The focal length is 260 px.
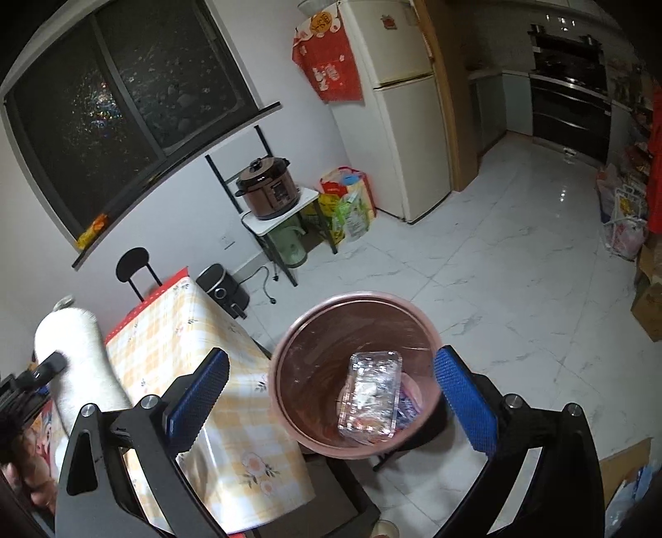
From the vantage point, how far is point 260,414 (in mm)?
349

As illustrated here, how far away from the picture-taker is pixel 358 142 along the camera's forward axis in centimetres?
137.8

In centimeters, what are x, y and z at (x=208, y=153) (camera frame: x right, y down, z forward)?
(-68.2, -68.8, 120.8)

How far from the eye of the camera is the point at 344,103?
1189mm

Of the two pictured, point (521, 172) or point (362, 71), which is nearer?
point (362, 71)

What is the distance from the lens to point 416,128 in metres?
1.16

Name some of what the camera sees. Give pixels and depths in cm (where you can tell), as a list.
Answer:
- black chair (132,265): 96.9 cm
- brown cooker (269,190): 113.8 cm
- pink trash bin (289,393): 37.4 cm
- clear plastic container (370,393)
- fridge (397,107): 103.1 cm

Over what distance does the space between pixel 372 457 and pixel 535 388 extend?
0.70 meters

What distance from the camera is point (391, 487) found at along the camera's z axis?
0.67 meters

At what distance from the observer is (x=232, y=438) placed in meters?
0.28

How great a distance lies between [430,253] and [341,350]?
1.04 metres

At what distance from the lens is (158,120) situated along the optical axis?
3.365 feet

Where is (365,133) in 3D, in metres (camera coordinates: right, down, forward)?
(0.204, -0.793, 1.254)

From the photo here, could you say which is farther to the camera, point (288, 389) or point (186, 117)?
point (186, 117)

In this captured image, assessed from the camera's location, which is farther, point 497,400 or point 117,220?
point 117,220

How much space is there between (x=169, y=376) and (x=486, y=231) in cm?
159.7

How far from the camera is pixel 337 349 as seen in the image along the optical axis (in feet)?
1.56

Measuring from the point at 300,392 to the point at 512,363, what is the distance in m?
0.91
